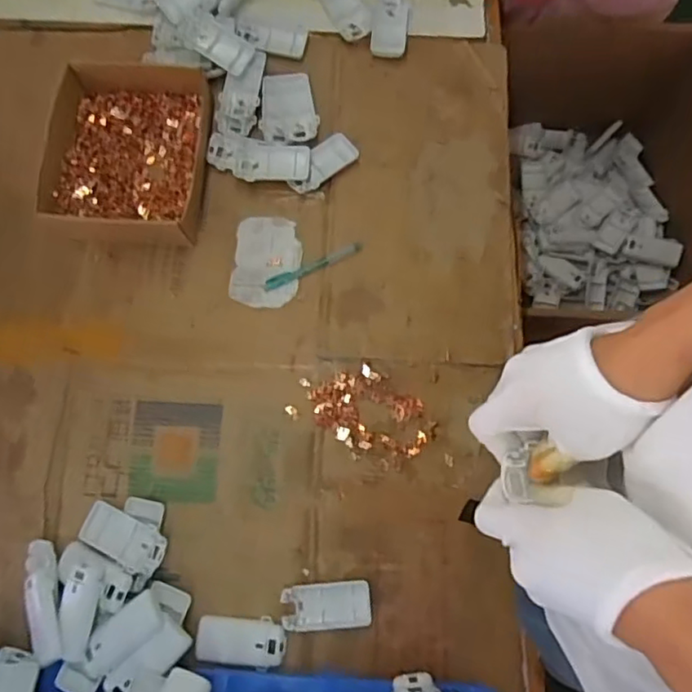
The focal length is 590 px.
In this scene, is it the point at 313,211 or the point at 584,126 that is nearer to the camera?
the point at 313,211

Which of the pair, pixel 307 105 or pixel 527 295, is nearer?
pixel 307 105

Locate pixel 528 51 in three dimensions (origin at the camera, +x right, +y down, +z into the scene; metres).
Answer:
(0.298, -0.484, 0.970)

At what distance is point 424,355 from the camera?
702mm

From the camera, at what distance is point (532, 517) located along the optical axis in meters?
0.354

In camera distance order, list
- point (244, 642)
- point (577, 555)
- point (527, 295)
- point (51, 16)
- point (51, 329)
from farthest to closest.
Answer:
point (527, 295) > point (51, 16) > point (51, 329) > point (244, 642) > point (577, 555)

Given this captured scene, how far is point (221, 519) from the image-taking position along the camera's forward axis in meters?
0.659

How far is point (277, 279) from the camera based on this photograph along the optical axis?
71.6 cm

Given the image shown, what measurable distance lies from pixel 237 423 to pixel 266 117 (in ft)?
1.260

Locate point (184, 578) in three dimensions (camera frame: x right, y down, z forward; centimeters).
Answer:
(-17.5, 25.0, 63.8)

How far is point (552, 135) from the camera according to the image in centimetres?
112.3

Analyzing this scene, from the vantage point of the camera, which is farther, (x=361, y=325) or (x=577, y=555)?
(x=361, y=325)

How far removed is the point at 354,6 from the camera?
0.779m

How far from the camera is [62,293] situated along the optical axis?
70.3 cm

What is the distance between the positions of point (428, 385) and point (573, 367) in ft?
1.146

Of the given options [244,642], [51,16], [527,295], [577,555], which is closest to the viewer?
[577,555]

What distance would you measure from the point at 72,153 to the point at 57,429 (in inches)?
13.19

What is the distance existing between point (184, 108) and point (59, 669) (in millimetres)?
647

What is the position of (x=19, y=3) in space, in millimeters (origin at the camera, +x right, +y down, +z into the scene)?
(-437, -458, 778)

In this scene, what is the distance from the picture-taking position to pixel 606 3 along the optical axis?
92.8cm

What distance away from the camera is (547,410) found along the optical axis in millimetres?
357

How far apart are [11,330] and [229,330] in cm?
25.6

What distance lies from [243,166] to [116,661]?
1.851ft
